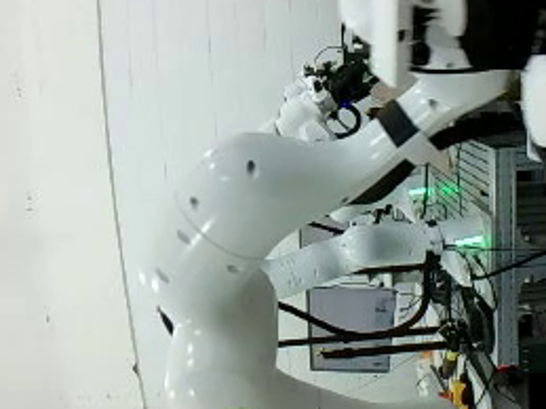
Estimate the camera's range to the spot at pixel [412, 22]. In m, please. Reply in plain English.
The spot at pixel [412, 22] appears at a camera distance of 0.49 meters.
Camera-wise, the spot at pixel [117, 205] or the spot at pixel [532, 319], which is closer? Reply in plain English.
When the spot at pixel [117, 205] and the spot at pixel [532, 319] are compared by distance to the camera, the closer is the spot at pixel [532, 319].
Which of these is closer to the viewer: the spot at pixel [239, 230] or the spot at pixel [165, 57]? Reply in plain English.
Comparing how far the spot at pixel [239, 230] and the spot at pixel [165, 57] are from the camera, the nearer is the spot at pixel [239, 230].
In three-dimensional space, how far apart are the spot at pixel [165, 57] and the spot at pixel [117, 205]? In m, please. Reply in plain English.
As the crow flies, the spot at pixel [165, 57] to the spot at pixel [117, 205] is 0.94 meters.
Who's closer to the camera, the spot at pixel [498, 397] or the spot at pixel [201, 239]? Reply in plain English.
Of the spot at pixel [201, 239] and the spot at pixel [498, 397], the one nearer the lens is the spot at pixel [201, 239].
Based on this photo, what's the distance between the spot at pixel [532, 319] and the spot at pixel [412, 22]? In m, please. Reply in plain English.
Between the spot at pixel [532, 319] and the spot at pixel [412, 22], the distance is 1.83 meters.
